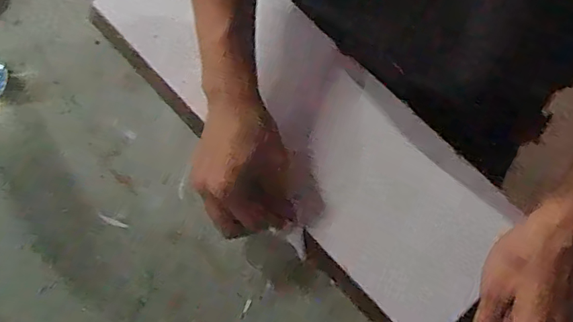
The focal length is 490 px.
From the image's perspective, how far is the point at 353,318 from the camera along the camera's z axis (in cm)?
45.4

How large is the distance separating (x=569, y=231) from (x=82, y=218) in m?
0.42

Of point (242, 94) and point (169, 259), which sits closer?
point (242, 94)

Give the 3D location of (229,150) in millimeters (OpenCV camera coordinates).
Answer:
(-47, -9, 396)

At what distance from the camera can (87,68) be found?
516 mm

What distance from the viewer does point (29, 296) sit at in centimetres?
47.4

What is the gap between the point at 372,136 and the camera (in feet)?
1.46

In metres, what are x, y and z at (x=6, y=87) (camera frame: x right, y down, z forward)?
(-0.294, -0.078, 0.503)

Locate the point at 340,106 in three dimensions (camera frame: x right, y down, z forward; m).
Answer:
(0.050, -0.052, 0.454)

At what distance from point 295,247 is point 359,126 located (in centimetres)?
12.6

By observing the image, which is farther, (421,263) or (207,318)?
(207,318)

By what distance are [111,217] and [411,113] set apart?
303 mm

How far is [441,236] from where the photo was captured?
0.42m

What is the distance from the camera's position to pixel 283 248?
0.47 metres

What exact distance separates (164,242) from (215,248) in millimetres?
50

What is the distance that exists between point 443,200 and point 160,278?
270 millimetres

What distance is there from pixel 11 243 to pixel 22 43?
0.21m

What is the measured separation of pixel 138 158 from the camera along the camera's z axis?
494mm

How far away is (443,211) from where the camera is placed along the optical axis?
1.378ft

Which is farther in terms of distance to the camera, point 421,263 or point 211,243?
point 211,243

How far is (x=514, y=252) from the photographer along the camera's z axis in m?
0.38
